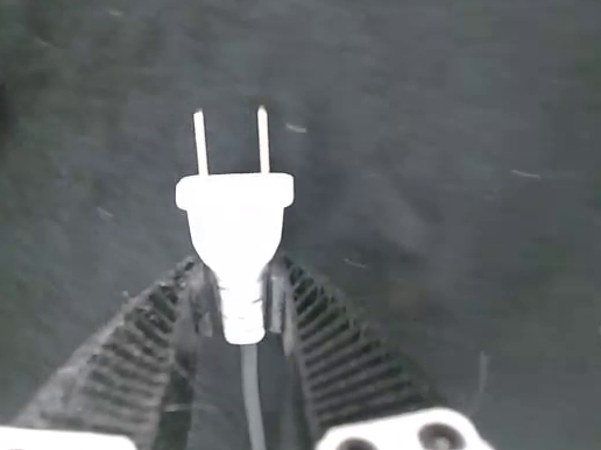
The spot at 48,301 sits 5 inches from the camera.
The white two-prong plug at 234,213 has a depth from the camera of 4 inches.
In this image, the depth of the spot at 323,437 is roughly 3 inches.
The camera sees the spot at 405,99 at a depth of 5 inches.
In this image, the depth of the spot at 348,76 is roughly 5 inches.
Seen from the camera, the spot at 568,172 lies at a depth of 5 inches.
